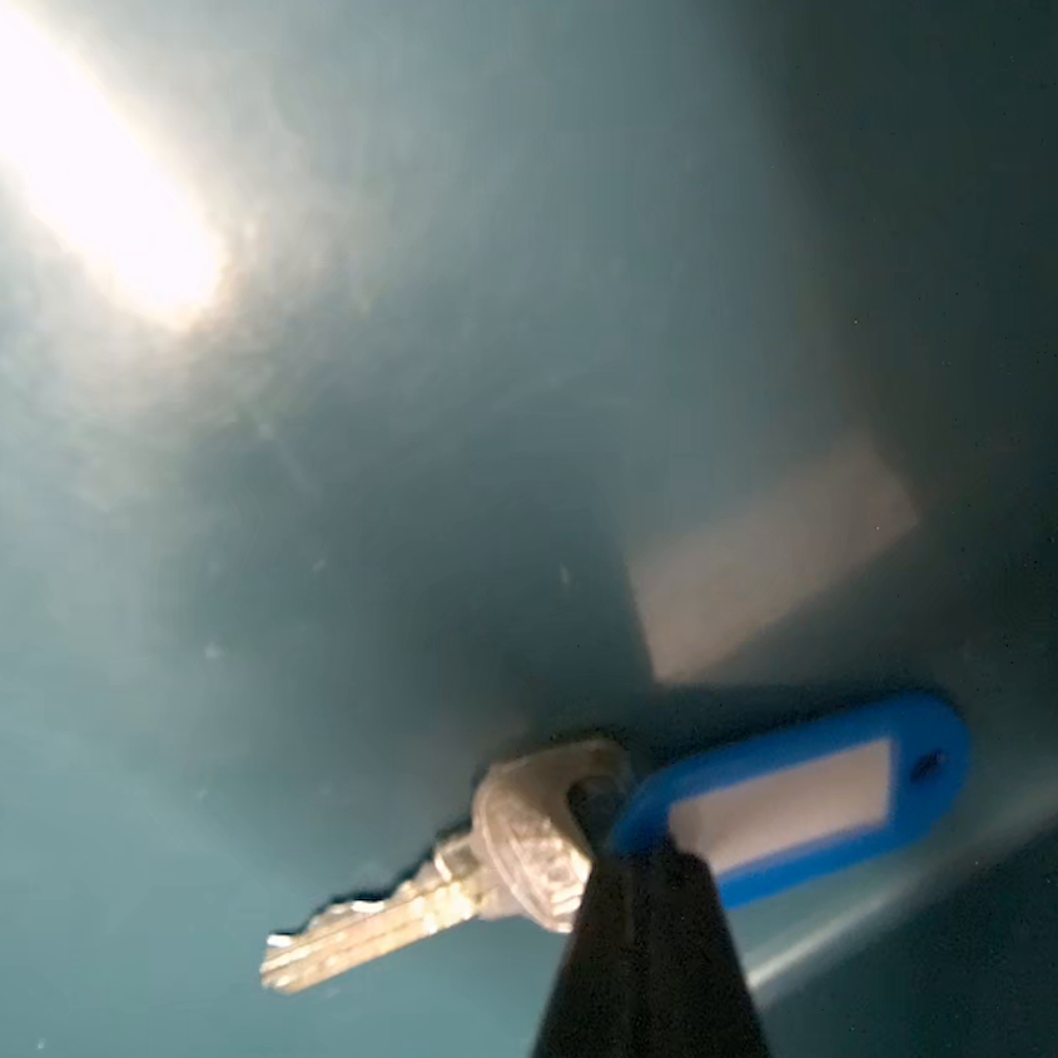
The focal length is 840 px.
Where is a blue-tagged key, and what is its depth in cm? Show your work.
Position in the image: (815, 795)
Endpoints: (675, 843), (968, 754)
Apparent size = √((968 − 675)² + (843 − 754)²) = 306 px
True size ≈ 4.1 cm
Distance = focal length × true size ÷ apparent size = 840 × 4.1 ÷ 306 = 11.3 cm
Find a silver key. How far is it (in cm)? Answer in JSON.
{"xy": [515, 863], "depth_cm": 10.3}
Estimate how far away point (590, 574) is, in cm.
9.7
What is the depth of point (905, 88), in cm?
7.9
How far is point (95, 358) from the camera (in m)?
0.074
